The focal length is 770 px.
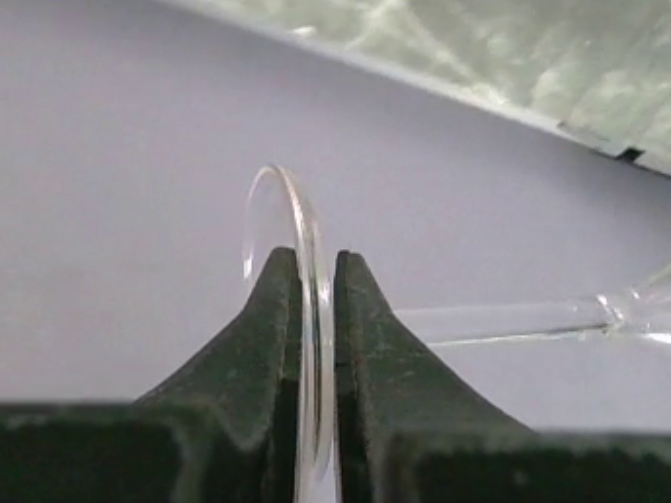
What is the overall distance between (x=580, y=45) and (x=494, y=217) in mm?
83

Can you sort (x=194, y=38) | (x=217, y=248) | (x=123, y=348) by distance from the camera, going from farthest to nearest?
1. (x=194, y=38)
2. (x=217, y=248)
3. (x=123, y=348)

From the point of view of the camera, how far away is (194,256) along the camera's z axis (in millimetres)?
251

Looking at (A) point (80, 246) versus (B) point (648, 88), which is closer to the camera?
(A) point (80, 246)

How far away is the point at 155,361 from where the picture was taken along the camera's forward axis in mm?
231

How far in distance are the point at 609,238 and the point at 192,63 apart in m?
0.187

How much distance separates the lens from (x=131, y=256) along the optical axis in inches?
9.56

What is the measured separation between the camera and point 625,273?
32.0cm

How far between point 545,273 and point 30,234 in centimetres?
18.9

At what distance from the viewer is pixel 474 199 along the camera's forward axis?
307 millimetres

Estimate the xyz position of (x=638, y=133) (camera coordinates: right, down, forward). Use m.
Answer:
(0.113, -0.044, 0.281)

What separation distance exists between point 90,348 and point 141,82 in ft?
0.329

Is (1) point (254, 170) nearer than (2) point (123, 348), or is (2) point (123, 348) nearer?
(2) point (123, 348)

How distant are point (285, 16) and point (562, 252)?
148 millimetres

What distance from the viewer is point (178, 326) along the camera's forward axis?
0.239 meters

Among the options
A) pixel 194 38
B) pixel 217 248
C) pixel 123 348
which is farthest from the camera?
pixel 194 38

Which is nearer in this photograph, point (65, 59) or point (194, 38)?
point (65, 59)

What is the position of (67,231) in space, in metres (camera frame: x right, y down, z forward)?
(-0.084, -0.007, 0.239)

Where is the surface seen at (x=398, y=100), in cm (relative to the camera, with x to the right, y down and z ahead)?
(2.6, -6.3, 31.5)

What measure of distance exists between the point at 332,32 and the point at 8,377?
146mm

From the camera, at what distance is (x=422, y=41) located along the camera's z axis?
0.830 feet

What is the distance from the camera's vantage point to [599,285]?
0.312 m

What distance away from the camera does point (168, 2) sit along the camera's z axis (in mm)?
284
